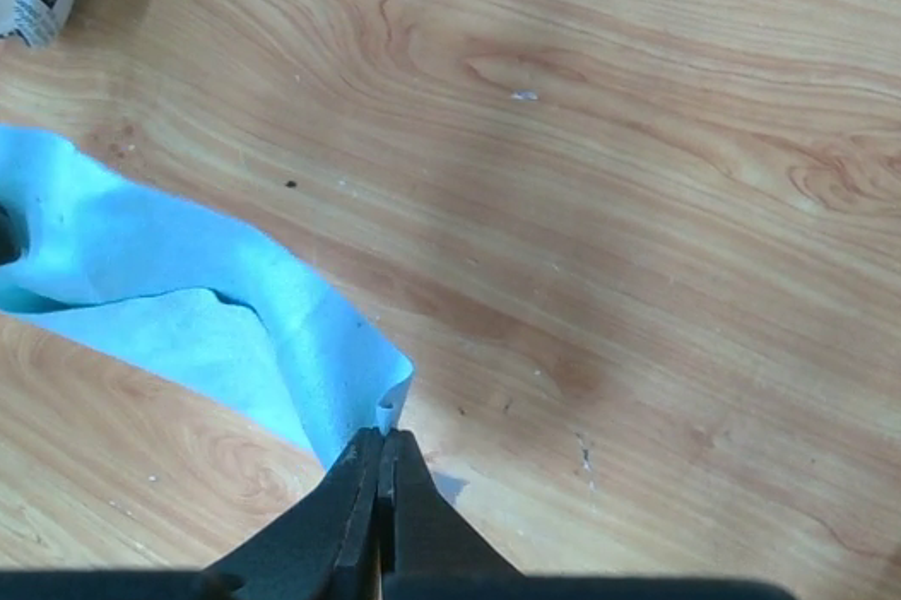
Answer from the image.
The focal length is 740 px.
The real-world length of the light-blue cloth comes to approximately 9.1 cm.
Edge to edge, the light-blue cloth spans 3.8 cm.
